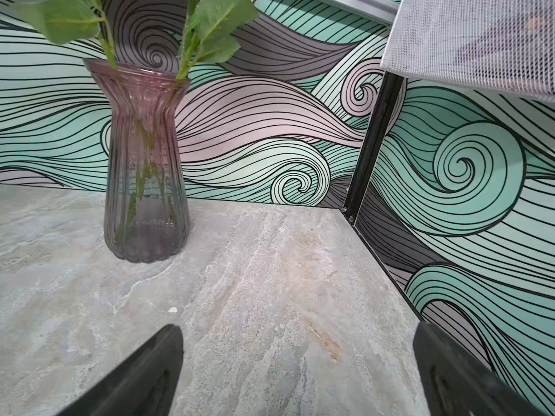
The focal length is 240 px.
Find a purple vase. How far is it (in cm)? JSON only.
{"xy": [145, 214], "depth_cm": 29.7}
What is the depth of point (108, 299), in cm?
26.0
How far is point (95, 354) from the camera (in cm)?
21.5
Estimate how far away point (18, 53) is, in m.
0.370
